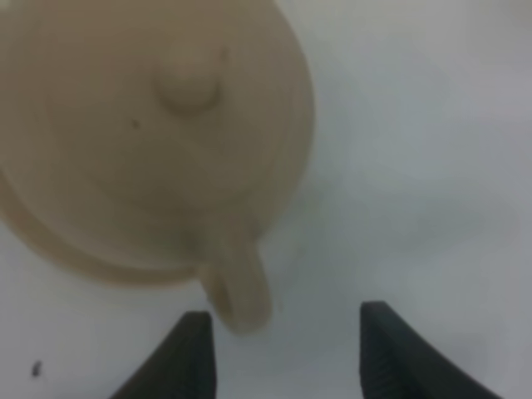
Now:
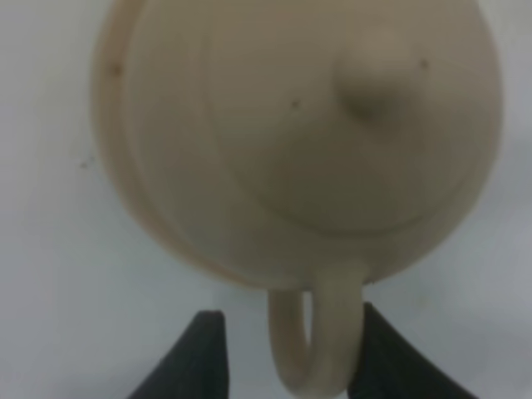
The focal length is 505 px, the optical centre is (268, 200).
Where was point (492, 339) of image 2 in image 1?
[349, 332]
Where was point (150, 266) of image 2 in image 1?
[19, 267]
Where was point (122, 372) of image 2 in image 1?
out of view
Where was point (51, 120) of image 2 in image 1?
out of view
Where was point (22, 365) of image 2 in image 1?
out of view
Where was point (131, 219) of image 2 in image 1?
[1, 223]
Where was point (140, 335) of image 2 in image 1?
[9, 333]
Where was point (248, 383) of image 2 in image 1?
[118, 378]
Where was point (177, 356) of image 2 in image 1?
on the gripper
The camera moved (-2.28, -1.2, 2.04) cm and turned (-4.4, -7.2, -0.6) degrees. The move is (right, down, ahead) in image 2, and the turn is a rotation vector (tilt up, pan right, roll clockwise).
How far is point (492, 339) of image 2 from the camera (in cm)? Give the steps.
In image 1: (349, 332)
Lens distortion: small
Corrected for the turn = (349, 332) rotated by (4.4, 7.2, 0.6) degrees = (413, 296)
Shift in x = 413 - 492 = -79 px
Pixels from centre = 413 - 268 = 145 px
Depth = (focal length * move right - pixels from centre * move ahead) / shift = (505 * (-2.28) - 145 * 2.04) / (-79) = (-1151.4 - 295.8) / (-79) = -1447.2 / (-79) = 18.3 cm
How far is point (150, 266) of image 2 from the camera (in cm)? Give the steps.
In image 1: (19, 267)
Lens distortion: small
Corrected for the turn = (19, 267) rotated by (4.4, 7.2, 0.6) degrees = (95, 223)
Shift in x = 95 - 150 = -55 px
Pixels from centre = 95 - 268 = -173 px
Depth = (focal length * move right - pixels from centre * move ahead) / shift = (505 * (-2.28) - (-173) * 2.04) / (-55) = (-1151.4 - (-352.92)) / (-55) = -798.48 / (-55) = 14.5 cm
